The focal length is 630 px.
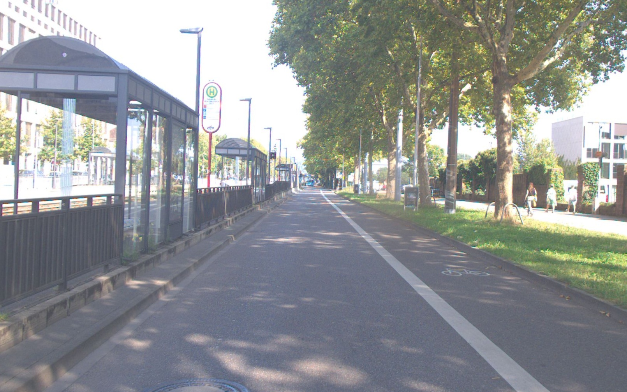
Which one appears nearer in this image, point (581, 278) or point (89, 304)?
point (89, 304)

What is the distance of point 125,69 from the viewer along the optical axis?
9.14 m

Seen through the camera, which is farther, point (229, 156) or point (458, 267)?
point (229, 156)

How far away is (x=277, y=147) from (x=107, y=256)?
4327 centimetres

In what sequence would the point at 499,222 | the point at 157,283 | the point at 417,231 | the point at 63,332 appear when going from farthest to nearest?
the point at 499,222 > the point at 417,231 > the point at 157,283 > the point at 63,332

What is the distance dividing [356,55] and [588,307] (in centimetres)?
3285

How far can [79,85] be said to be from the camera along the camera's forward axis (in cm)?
859

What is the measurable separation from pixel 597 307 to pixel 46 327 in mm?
6293

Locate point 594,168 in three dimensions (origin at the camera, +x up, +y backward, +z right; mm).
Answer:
(1505, -35506, 15985)

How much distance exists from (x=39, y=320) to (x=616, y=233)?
1788 cm

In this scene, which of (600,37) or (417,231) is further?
(600,37)

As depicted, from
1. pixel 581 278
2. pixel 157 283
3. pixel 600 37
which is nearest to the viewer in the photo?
pixel 157 283

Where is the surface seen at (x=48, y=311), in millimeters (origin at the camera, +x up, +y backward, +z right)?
(-1020, -5876, -2444)

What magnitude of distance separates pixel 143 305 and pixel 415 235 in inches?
465

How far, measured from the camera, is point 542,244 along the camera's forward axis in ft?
46.6

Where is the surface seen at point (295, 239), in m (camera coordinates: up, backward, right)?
(-1.11, -16.86, -0.47)

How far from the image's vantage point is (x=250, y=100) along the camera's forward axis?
92.2 ft

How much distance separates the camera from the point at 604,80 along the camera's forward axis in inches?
1078

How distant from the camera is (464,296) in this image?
8427 mm

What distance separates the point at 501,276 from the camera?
1028 cm

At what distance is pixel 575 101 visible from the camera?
35908 millimetres

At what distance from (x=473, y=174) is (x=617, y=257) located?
159 feet

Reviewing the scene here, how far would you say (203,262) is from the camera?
37.6 ft
